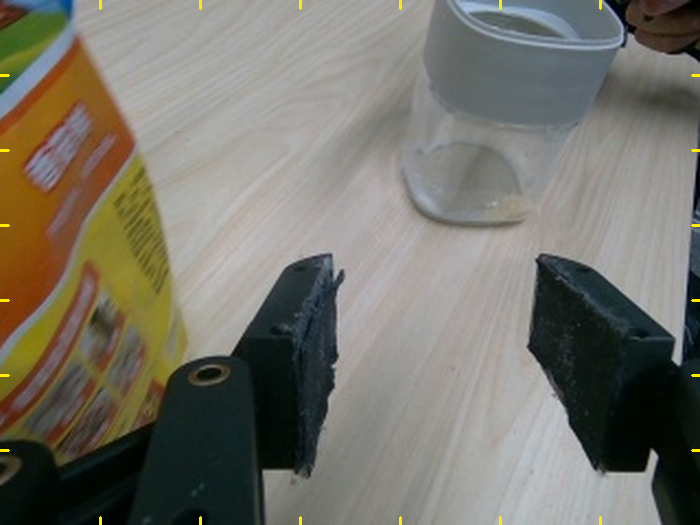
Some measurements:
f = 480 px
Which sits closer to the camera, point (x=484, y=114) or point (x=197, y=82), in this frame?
Point (x=484, y=114).

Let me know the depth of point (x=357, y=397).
About 18.7 centimetres.

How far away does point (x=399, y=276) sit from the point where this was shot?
About 22.5 centimetres.

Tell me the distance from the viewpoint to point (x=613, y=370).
About 7.1 centimetres.

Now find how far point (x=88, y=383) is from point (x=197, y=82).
About 24.7 centimetres.

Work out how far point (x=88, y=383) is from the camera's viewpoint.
About 11.4 centimetres.

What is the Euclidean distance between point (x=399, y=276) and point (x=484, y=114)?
About 8.2 centimetres.

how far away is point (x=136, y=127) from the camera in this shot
About 27.8 centimetres.

